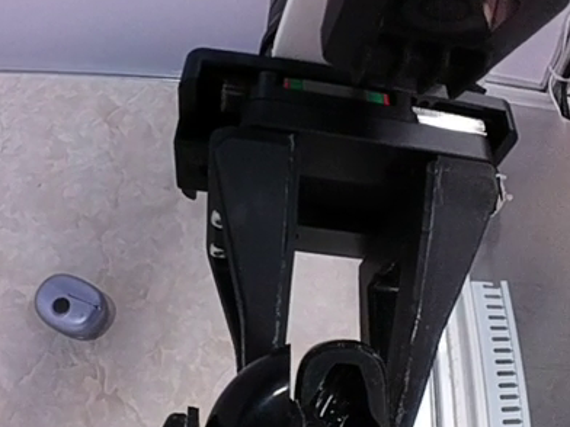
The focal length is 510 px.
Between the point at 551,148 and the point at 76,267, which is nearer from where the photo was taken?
the point at 76,267

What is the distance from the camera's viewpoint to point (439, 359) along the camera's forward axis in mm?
405

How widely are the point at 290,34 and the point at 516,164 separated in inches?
19.95

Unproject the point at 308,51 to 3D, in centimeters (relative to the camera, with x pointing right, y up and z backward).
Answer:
(0.7, 4.4, -13.5)

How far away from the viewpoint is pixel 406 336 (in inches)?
4.61

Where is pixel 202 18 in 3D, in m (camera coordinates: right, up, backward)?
(-0.102, 0.248, -0.613)

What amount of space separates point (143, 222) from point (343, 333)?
0.682 feet

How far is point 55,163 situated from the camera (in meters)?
0.50

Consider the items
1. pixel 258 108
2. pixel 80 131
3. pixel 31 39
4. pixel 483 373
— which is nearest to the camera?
pixel 258 108

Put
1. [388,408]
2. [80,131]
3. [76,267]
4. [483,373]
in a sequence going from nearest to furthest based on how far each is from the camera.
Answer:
[388,408]
[483,373]
[76,267]
[80,131]

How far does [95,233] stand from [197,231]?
95 millimetres

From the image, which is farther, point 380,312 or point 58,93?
point 58,93

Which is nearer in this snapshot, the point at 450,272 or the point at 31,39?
the point at 450,272

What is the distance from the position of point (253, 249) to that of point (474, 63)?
0.208ft

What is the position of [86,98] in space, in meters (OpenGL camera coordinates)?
(-0.237, 0.138, -0.573)

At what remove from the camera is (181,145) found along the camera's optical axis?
0.475 ft

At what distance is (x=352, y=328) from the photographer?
1.375ft

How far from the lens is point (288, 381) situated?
0.10 meters

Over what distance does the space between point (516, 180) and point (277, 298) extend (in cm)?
50.4

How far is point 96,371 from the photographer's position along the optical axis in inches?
14.62

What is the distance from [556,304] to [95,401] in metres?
0.41

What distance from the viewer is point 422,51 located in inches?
3.56

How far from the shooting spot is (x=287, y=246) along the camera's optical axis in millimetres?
120
